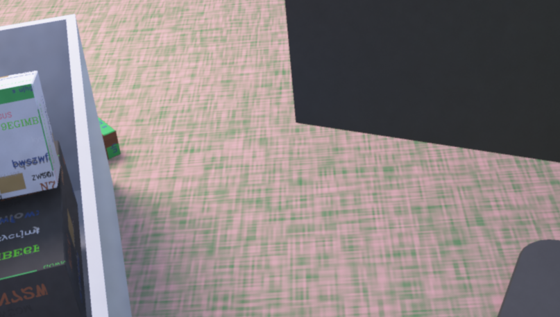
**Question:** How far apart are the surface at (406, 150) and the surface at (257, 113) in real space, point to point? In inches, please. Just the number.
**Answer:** 7

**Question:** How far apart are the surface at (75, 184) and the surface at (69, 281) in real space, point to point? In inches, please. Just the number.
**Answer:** 10

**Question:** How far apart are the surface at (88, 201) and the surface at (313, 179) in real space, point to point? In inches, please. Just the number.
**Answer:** 13

